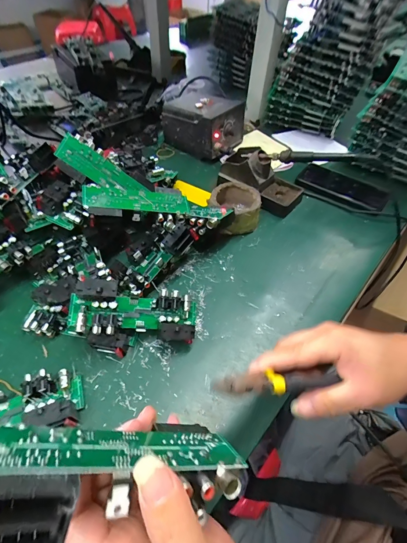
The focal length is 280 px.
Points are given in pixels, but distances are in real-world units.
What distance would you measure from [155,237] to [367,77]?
1.818 ft

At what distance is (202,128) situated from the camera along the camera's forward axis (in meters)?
0.56

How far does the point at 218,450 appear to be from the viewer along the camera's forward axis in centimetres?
18.0

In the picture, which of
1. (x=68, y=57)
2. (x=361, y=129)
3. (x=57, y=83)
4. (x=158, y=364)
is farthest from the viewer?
(x=57, y=83)

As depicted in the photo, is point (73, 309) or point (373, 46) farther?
point (373, 46)

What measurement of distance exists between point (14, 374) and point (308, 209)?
51.0cm

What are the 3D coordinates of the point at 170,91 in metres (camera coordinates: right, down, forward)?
(-0.088, -0.479, 0.745)

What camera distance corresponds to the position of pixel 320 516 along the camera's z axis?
1.132 feet

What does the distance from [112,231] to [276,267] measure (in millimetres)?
245

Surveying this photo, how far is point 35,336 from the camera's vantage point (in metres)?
0.34

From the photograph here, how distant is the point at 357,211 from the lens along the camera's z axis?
50.3 centimetres

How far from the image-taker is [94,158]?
40.0 cm

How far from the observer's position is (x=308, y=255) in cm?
44.4

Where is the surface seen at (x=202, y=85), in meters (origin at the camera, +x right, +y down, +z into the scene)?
(-0.002, -0.486, 0.730)

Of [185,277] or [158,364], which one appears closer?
[158,364]

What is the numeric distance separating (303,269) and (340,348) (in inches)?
8.10

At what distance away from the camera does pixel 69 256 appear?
383 millimetres

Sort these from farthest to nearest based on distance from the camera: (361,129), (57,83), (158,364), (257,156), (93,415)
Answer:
(57,83), (361,129), (257,156), (158,364), (93,415)

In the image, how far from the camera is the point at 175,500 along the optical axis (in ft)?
0.43

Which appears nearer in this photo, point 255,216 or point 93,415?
point 93,415

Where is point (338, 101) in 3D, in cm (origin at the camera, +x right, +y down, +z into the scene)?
(28.5, -36.0, 59.2)

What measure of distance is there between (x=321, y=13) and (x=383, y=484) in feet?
2.49

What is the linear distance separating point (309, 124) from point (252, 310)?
0.52 m
